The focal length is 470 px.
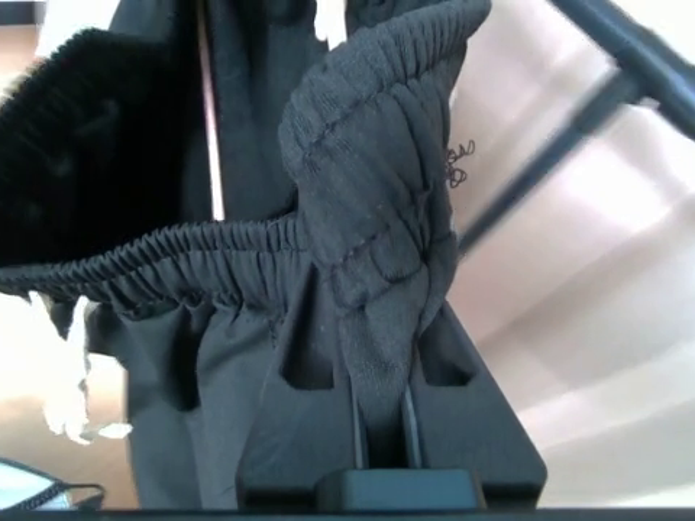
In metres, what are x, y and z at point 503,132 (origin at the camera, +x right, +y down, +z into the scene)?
(0.199, -0.165, 0.609)

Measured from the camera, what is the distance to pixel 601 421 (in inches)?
24.11

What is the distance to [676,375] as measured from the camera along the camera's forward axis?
1.712 feet

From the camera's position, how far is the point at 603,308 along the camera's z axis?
0.579 metres

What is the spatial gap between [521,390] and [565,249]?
0.244 meters

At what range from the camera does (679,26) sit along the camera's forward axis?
417 mm

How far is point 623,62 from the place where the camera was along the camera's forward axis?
0.295 metres

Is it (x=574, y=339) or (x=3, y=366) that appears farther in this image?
(x=3, y=366)

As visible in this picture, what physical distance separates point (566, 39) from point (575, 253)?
24.8 centimetres

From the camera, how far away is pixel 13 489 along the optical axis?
730 millimetres

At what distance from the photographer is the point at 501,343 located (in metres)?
0.730

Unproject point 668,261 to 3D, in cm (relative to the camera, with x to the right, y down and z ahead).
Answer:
(33.8, 0.1, 50.4)

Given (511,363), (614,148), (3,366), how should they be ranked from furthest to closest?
(3,366), (511,363), (614,148)

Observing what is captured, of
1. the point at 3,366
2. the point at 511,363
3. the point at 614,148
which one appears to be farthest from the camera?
the point at 3,366

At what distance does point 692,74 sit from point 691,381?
0.373 meters

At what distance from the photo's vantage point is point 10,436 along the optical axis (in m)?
0.962

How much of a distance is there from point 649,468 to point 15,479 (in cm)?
94.1

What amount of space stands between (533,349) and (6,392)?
1.093 m

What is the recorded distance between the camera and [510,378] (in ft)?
2.398

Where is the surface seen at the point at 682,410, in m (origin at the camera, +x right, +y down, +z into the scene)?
(0.369, 0.165, 0.526)

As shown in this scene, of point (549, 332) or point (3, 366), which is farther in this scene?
point (3, 366)

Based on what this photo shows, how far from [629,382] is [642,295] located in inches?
4.47
